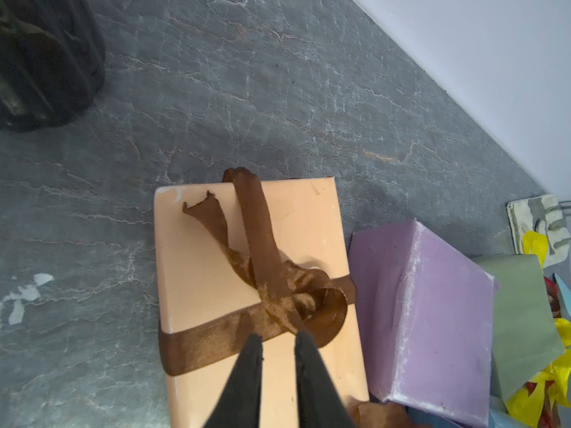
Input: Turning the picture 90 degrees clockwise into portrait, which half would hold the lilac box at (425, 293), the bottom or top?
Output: bottom
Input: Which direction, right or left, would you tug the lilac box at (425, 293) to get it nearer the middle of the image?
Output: left
